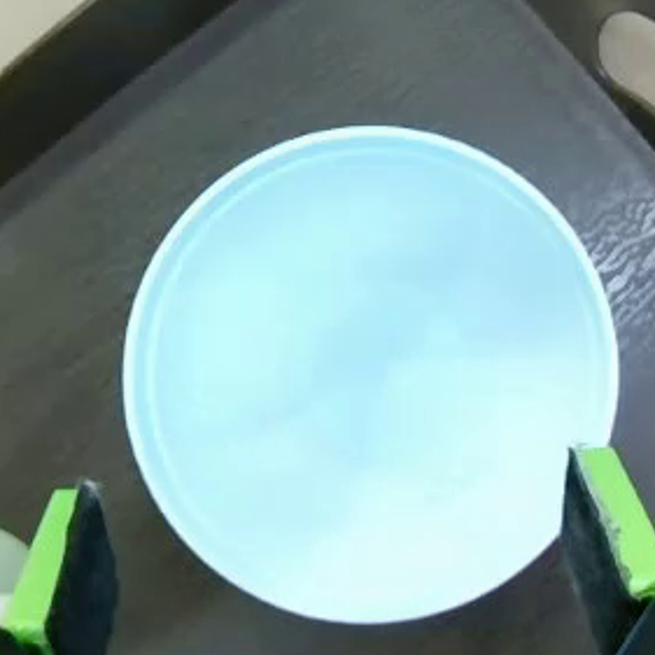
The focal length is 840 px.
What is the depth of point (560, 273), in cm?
18.0
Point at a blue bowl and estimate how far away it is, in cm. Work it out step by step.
Position in the image: (371, 341)
Edge pixels: (250, 590), (484, 155)
Size in pixels = sqrt((484 - 250)^2 + (590 - 155)^2) = 494 px
Physical size: about 11.3 cm
Depth = focal length * physical size / size in pixels = 840 * 11.3 / 494 = 19.2 cm
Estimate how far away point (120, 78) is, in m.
0.254
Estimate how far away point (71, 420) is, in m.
0.246
